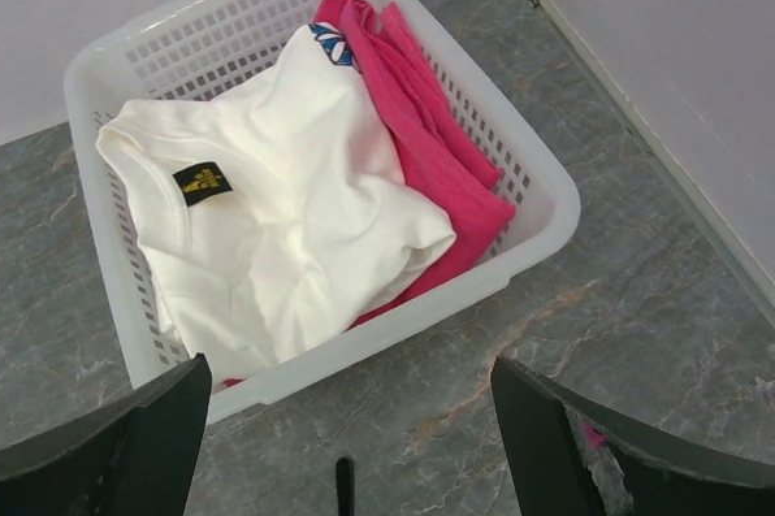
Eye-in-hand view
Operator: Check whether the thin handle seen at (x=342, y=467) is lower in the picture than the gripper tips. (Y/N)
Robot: Y.
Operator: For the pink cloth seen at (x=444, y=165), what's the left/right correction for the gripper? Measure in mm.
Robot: Something like 57 mm right.
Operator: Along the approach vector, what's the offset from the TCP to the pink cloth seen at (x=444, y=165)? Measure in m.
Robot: Approx. 0.186 m.
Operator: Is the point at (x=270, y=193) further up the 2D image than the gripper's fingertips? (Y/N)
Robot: Y.
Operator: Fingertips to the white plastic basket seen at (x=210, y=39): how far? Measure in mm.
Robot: Distance is 398 mm.
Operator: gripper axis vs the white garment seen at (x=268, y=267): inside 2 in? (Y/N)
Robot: N
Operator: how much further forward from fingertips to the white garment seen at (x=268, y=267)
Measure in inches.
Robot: Roughly 6.0 in.
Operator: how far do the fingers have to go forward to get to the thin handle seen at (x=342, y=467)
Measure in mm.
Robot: Looks like 53 mm.
